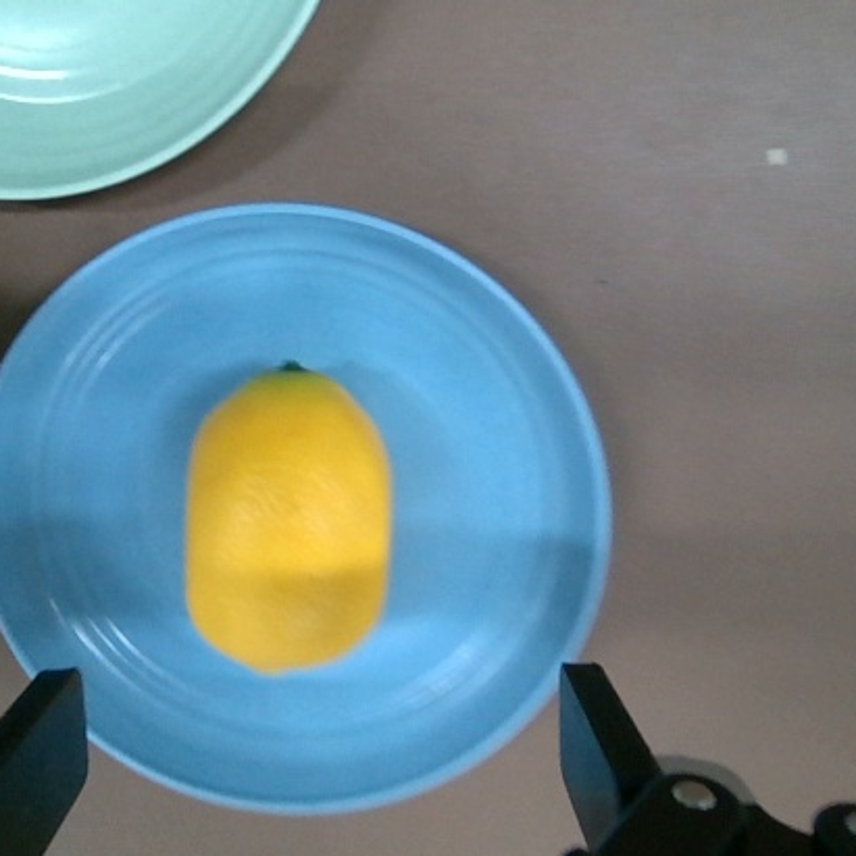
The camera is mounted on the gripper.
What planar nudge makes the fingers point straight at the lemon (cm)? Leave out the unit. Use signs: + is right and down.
(-1.1, -2.4)

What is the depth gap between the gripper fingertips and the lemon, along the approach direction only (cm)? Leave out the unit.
5.2

